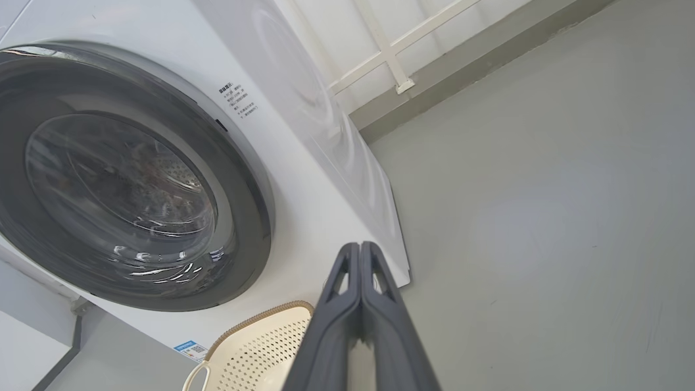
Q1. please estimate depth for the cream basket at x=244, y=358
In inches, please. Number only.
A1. 25.9

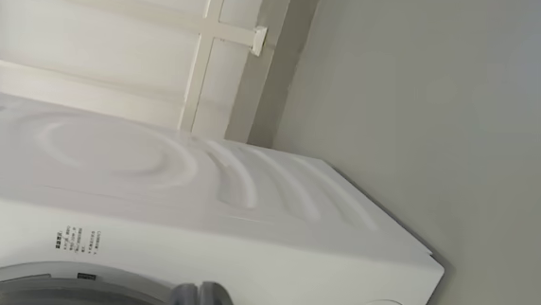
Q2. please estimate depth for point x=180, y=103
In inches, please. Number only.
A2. 51.0

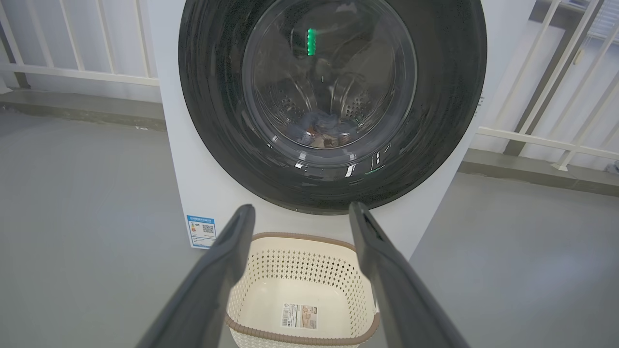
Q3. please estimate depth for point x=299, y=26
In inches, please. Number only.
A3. 14.7

